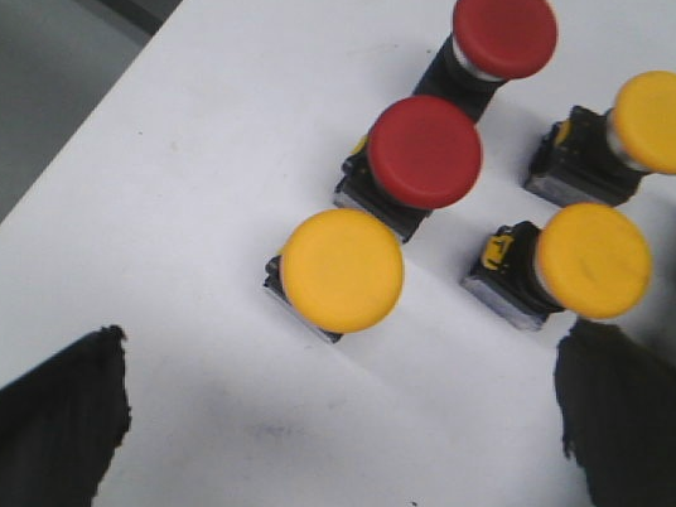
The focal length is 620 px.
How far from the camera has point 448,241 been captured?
27.3 cm

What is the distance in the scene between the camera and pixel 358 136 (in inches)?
10.82

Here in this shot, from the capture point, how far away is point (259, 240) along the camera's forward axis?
10.29 inches

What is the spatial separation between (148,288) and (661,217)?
23.3 centimetres

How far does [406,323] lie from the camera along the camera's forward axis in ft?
0.869

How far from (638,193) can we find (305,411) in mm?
183

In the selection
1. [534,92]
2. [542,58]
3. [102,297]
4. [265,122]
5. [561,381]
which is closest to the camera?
[561,381]

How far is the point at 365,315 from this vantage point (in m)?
0.187

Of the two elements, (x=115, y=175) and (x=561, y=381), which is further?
(x=115, y=175)

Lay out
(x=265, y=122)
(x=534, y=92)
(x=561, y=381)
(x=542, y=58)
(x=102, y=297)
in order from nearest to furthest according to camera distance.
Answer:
1. (x=561, y=381)
2. (x=542, y=58)
3. (x=102, y=297)
4. (x=265, y=122)
5. (x=534, y=92)

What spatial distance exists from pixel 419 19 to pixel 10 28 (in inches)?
37.10

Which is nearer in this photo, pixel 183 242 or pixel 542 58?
pixel 542 58

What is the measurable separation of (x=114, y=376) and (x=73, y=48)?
1.048m

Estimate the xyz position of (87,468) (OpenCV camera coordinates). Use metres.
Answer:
(-0.035, 0.030, 0.090)

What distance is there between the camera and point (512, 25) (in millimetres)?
211

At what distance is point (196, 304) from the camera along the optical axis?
0.254m

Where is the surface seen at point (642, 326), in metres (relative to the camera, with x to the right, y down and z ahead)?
(0.137, 0.032, 0.280)

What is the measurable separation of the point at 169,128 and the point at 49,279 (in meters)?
0.078

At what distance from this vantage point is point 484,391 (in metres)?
0.265

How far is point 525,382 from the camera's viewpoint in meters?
0.268

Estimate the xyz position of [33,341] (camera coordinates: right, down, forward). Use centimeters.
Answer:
(-11.7, 3.3, 24.2)

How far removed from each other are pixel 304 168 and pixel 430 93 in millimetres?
63

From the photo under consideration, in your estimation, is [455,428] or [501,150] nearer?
[455,428]
